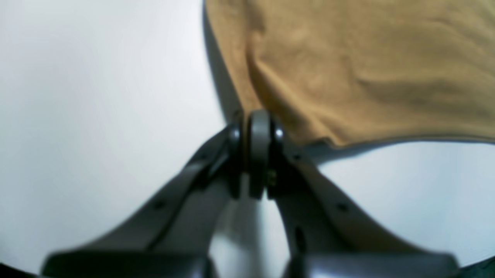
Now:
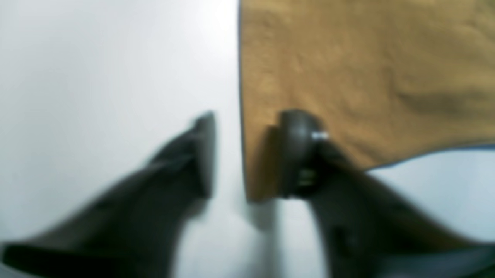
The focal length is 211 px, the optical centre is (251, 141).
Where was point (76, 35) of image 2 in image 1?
[63, 40]
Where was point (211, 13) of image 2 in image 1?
[175, 25]
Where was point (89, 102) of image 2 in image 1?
[64, 92]
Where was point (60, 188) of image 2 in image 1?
[25, 166]
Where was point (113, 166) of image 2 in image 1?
[76, 148]
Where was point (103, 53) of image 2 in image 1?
[82, 54]
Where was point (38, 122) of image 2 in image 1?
[18, 107]
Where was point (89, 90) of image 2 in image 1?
[65, 83]
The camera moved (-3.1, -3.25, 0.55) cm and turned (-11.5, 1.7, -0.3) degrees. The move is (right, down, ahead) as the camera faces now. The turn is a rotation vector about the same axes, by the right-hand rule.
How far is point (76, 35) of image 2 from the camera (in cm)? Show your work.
In image 1: (63, 40)
Lens distortion: small
Without the rotation = (63, 40) rotated by (11.5, -1.7, 0.3) degrees = (26, -24)
Shift in y = -24 - 35 = -59 px
Pixels from centre = -24 - 141 = -165 px
Depth = (focal length * move down - pixels from centre * move ahead) / shift = (211 * (-3.25) - (-165) * 0.55) / (-59) = (-685.75 - (-90.75)) / (-59) = -595 / (-59) = 10.1 cm
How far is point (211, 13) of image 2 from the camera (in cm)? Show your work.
In image 1: (175, 25)
Lens distortion: small
Without the rotation = (175, 25) rotated by (11.5, -1.7, 0.3) degrees = (157, -40)
Shift in x = 157 - 211 = -54 px
Pixels from centre = 157 - 251 = -94 px
Depth = (focal length * move right - pixels from centre * move ahead) / shift = (211 * (-3.1) - (-94) * 0.55) / (-54) = (-654.1 - (-51.7)) / (-54) = -602.4 / (-54) = 11.2 cm
